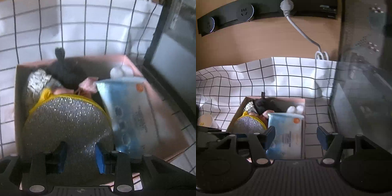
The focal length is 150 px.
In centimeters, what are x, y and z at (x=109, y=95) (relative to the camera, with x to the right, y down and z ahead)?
(1.5, -0.3, 18.4)

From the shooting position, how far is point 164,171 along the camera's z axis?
0.073 m

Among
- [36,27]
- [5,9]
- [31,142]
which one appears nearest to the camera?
[31,142]

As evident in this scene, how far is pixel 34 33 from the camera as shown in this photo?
0.784ft

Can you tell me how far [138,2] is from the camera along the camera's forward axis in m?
0.241

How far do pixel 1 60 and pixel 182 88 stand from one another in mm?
356

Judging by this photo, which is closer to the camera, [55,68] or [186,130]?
[55,68]

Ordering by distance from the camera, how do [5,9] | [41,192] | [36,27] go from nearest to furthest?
1. [41,192]
2. [5,9]
3. [36,27]

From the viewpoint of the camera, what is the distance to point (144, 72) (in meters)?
0.350

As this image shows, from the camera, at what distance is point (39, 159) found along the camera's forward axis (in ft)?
0.267

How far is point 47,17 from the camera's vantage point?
0.233 meters

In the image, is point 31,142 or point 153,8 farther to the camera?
point 153,8

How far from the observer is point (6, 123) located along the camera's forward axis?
20.3cm

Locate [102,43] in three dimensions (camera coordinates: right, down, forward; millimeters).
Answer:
(11, -120, 311)

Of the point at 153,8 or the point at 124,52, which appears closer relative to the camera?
the point at 153,8

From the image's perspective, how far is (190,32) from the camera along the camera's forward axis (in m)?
0.218

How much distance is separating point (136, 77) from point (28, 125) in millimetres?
170

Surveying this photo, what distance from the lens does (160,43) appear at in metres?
0.289

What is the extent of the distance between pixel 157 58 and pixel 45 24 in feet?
0.801

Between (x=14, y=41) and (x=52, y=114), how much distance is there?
0.183 meters

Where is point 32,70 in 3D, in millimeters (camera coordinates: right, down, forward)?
(-100, -44, 210)

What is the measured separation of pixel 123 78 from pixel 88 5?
0.162m
